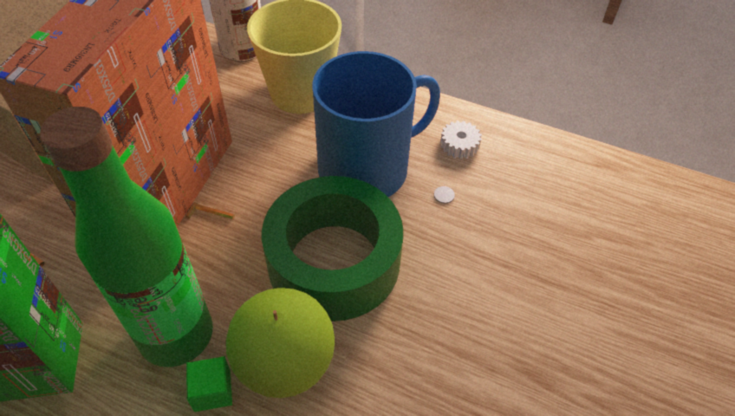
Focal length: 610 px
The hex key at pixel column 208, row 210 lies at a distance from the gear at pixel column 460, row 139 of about 25.3 centimetres.
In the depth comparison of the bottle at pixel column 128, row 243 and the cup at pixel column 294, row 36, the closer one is the bottle.
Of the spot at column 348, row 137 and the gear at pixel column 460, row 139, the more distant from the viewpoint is the gear at pixel column 460, row 139.
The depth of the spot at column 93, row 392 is 46.3 centimetres.
